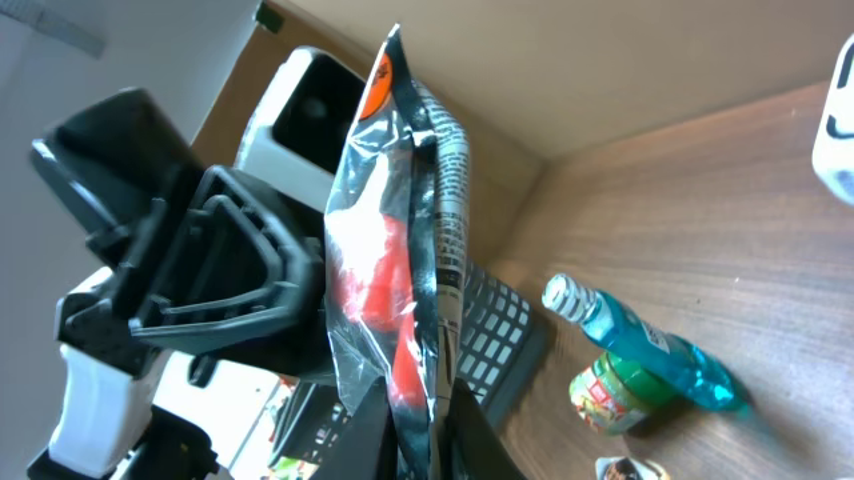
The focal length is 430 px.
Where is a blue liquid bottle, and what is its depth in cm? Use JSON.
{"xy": [589, 307], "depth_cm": 35.0}
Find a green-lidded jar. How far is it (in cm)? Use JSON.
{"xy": [618, 392], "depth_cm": 39.8}
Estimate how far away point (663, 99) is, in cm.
63.0
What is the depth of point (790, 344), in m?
0.34
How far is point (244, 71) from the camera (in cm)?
97.3
